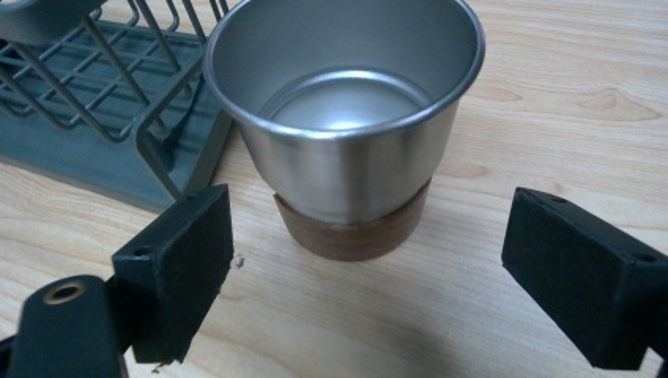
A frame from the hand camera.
Question: camera to the surface at (511, 79) distance pls
Answer: 7.9 in

Question: Tell me how far into the scene the surface at (531, 114) sits, measured from the camera.
Answer: 7.2 in

Question: Under 3.2 in from the camera, the surface at (328, 208)?
Answer: No

Question: What's the distance from my viewpoint to the surface at (293, 331)?
Answer: 5.2 in

Question: camera to the surface at (396, 151) distance pls
Answer: 3.4 in

Question: I'm wondering how far the surface at (531, 114) is from the surface at (511, 79).
Answer: 1.1 in

